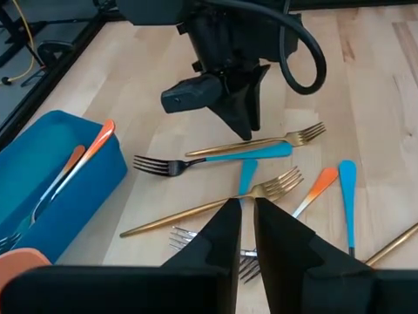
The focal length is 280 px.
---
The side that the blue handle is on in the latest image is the right.
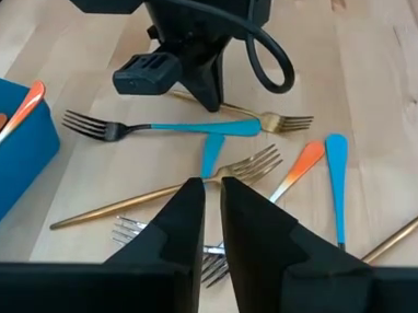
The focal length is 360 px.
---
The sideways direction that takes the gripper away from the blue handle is left.
